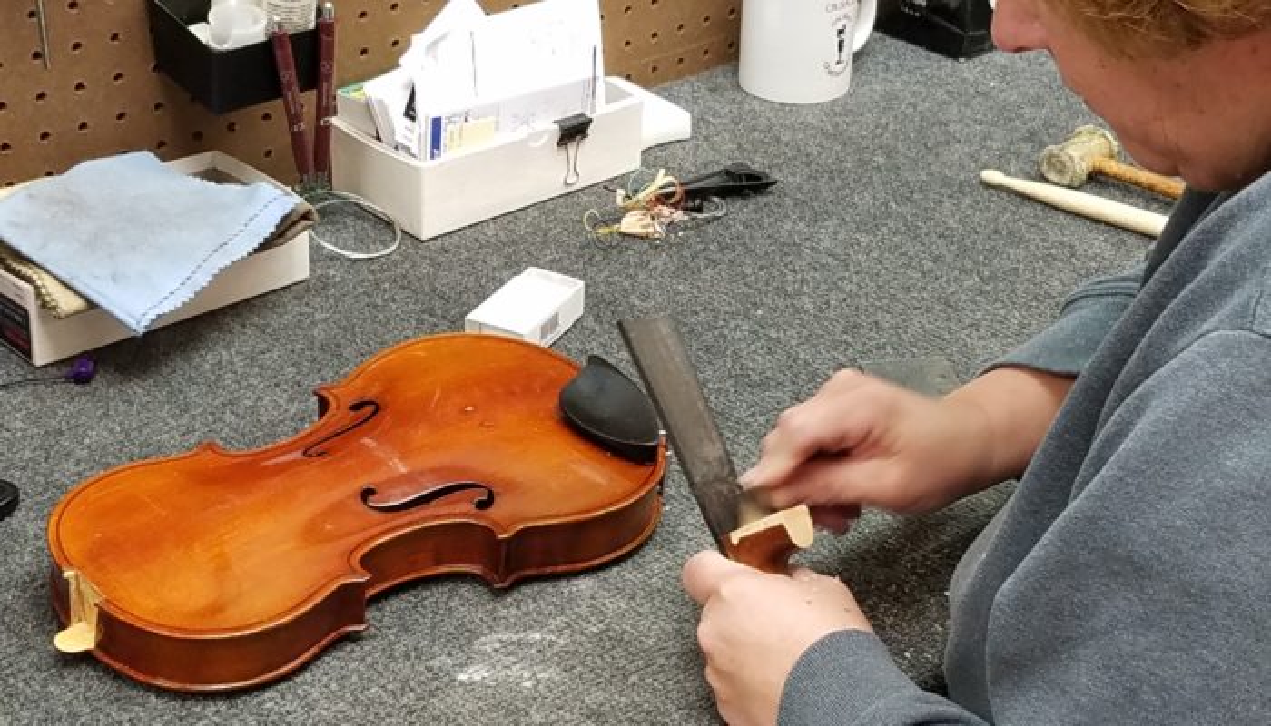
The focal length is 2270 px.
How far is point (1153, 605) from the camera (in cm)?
91.8
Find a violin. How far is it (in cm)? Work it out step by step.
Pixel: (358, 509)
Edges: (59, 607), (652, 411)
Span in pixels = sqrt((652 - 59)^2 + (607 - 411)^2) = 625 px
True span ≈ 33.5 cm
Distance from the camera = focal length * true span / span in pixels = 2270 * 33.5 / 625 = 121.7 cm
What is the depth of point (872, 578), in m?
1.237
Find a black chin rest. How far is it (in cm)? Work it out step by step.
Pixel: (610, 411)
Edges: (574, 376), (656, 456)
Span in pixels = sqrt((656 - 574)^2 + (456 - 376)^2) = 115 px
True span ≈ 6.4 cm
Distance from the camera = focal length * true span / span in pixels = 2270 * 6.4 / 115 = 126.3 cm
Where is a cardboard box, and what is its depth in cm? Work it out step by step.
Pixel: (489, 167)
Edges: (340, 189), (641, 138)
Span in pixels = sqrt((641 - 340)^2 + (189 - 138)^2) = 305 px
True span ≈ 21.2 cm
Distance from the camera = focal length * true span / span in pixels = 2270 * 21.2 / 305 = 157.8 cm
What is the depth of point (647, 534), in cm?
126.1
